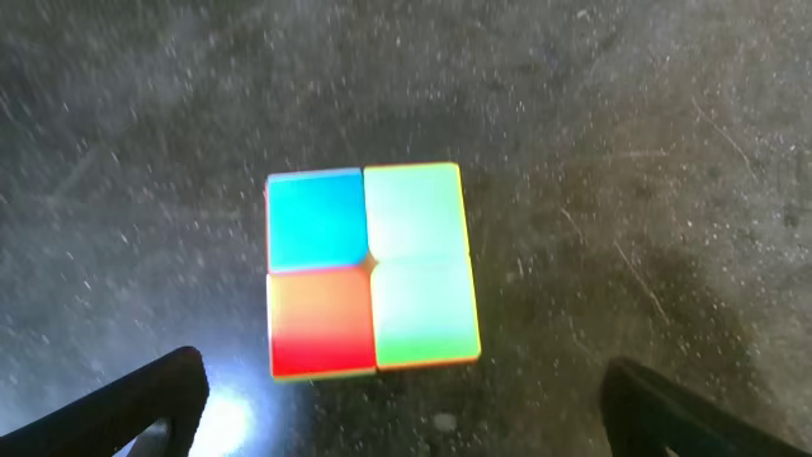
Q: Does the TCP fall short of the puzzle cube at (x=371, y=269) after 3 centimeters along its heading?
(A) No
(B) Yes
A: (A) No
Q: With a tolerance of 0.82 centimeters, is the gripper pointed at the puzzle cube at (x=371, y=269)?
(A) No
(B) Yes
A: (A) No
